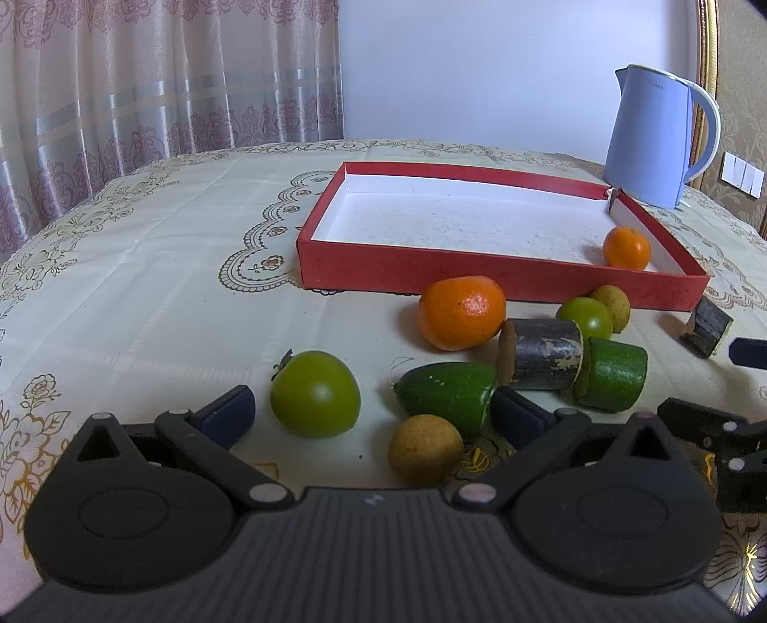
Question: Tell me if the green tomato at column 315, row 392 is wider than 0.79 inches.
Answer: yes

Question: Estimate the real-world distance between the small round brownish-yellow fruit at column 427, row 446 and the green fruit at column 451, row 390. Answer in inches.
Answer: 1.0 inches

